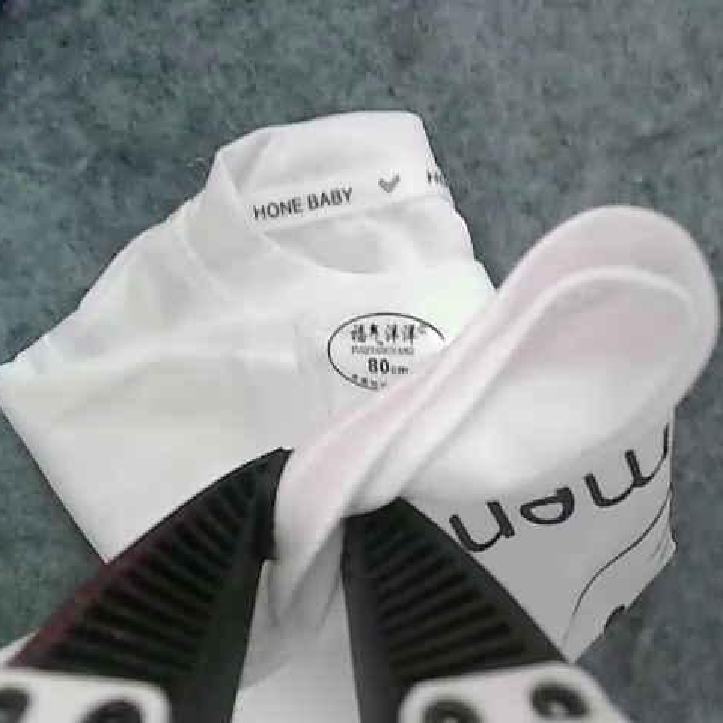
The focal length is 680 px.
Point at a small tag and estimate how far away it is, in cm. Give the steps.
Location: (375, 350)
Opposite edges: (336, 370), (425, 322)
Size in the image = √((425 − 336)² + (370 − 322)²) = 101 px
Physical size ≈ 2.6 cm
Depth = focal length × physical size ÷ size in the image = 680 × 2.6 ÷ 101 = 17.5 cm
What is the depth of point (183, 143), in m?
0.187
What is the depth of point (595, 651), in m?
0.219
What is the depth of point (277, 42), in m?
0.185
